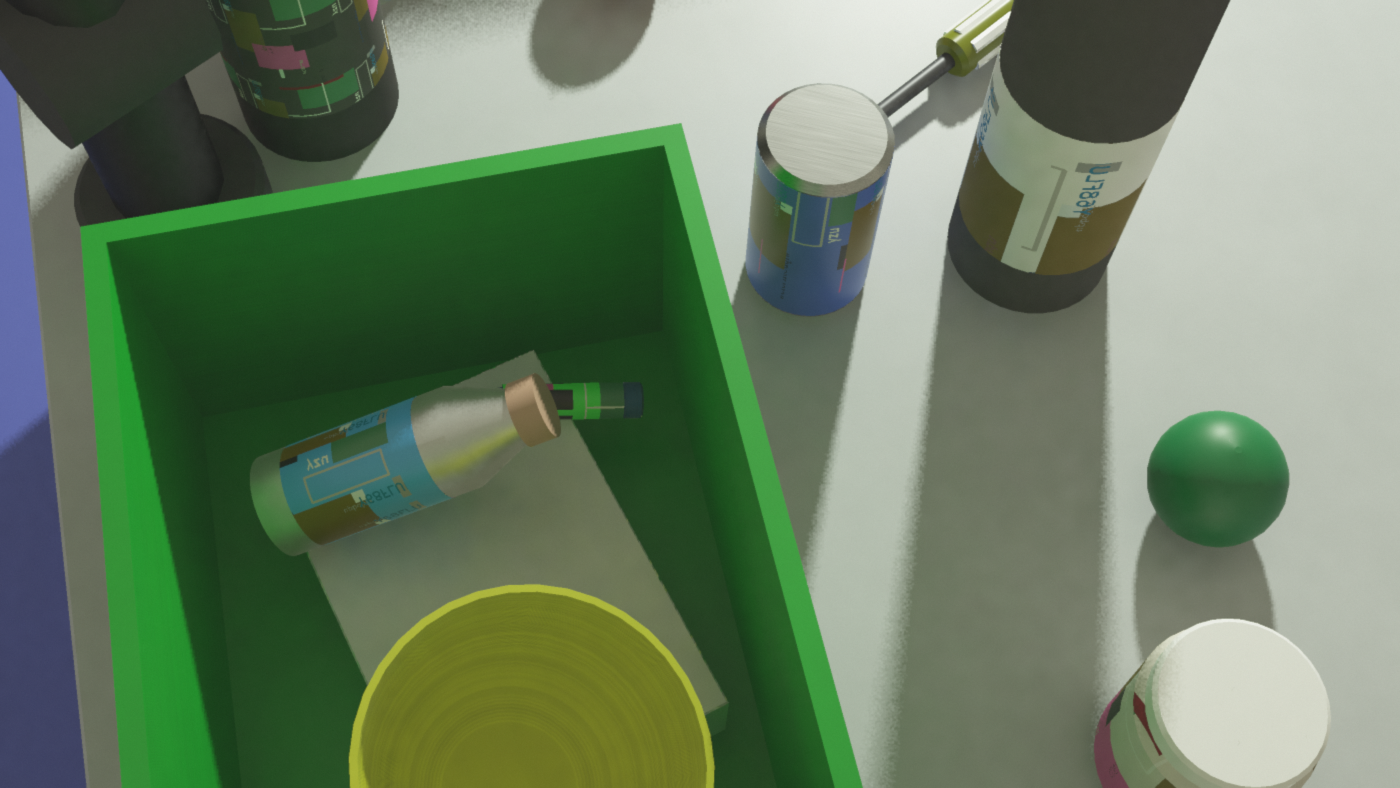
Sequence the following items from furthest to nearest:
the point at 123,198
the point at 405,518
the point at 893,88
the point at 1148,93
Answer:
the point at 893,88 > the point at 123,198 > the point at 405,518 > the point at 1148,93

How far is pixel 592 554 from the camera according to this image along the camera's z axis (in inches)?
30.39

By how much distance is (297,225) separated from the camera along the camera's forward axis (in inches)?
28.33

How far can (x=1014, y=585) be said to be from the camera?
2.692 feet

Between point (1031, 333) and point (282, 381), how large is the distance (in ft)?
1.279

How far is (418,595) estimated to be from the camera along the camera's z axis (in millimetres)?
761

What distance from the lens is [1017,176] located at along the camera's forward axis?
31.37 inches

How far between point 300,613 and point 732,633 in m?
0.208

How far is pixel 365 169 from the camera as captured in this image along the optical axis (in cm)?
92.3

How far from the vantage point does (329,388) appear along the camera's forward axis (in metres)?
0.852

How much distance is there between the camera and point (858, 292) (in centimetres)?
88.7

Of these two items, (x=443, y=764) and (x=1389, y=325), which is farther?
(x=1389, y=325)

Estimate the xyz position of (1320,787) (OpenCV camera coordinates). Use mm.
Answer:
(290, 184, 779)

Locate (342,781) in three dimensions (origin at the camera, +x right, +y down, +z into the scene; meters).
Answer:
(-0.165, 0.178, 0.766)

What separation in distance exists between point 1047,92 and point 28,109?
0.568m

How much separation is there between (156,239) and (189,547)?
142 mm

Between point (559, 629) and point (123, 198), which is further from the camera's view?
point (123, 198)
